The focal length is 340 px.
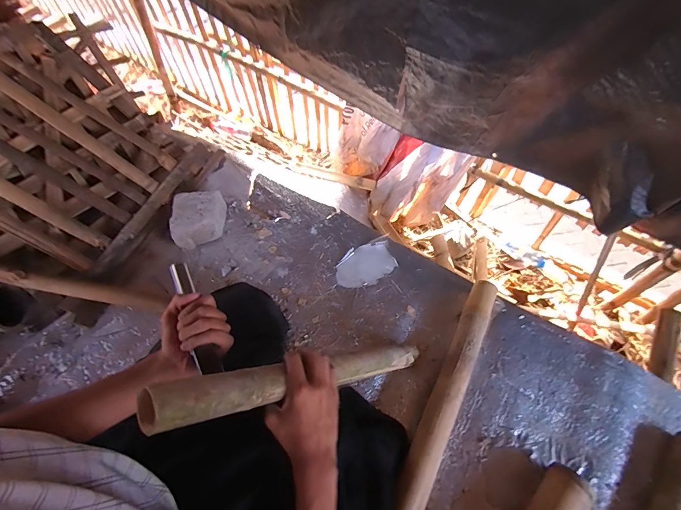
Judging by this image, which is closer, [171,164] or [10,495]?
[10,495]

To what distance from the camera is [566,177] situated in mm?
1039

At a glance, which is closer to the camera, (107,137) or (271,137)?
(107,137)

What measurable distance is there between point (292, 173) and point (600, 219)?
1.214m

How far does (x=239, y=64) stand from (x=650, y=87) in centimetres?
165.0

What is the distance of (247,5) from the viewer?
121.5cm

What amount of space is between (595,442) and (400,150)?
97.8cm

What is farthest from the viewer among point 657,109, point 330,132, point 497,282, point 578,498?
point 330,132

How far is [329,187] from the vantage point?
1533 mm

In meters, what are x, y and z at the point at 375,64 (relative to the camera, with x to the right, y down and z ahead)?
(0.102, -0.556, 0.995)

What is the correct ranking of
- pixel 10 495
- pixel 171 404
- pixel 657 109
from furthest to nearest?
pixel 657 109, pixel 171 404, pixel 10 495

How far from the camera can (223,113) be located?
6.705 ft

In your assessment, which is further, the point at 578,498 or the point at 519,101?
the point at 519,101

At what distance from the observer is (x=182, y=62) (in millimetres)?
2200

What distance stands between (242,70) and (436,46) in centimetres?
125.6

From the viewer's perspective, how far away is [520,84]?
82.1 centimetres

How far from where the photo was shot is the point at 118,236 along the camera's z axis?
2.597 ft

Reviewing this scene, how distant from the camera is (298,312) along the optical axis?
80.2 cm

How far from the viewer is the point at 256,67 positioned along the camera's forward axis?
5.353ft

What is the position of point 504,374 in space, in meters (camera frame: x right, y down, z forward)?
(0.347, 0.253, 0.724)

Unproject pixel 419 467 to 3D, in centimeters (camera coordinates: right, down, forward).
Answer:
(13.9, 37.1, 59.6)

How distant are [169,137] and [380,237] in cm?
66.2

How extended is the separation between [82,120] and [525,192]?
54.71 inches
